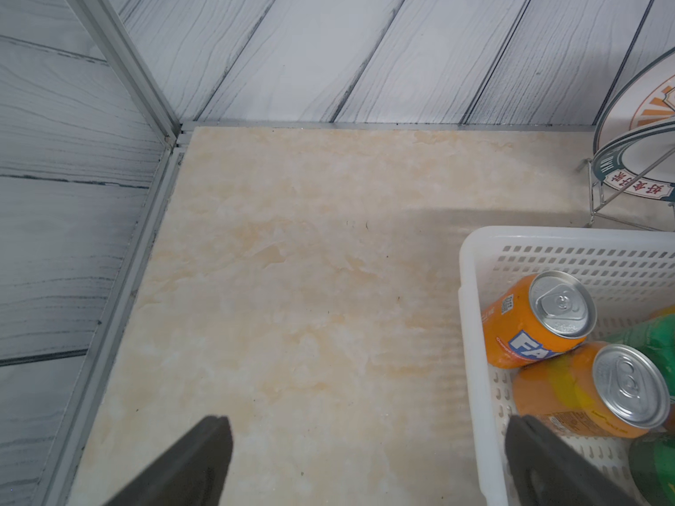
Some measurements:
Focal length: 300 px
Say the white basket located at column 639, row 270 is blown rightward. Does it drift toward the middle or the edge of the image?
A. the edge B. the middle
A
After a quarter turn to the right, which edge would the white basket located at column 639, row 270 be closer to, the bottom or top?
A. top B. bottom
B
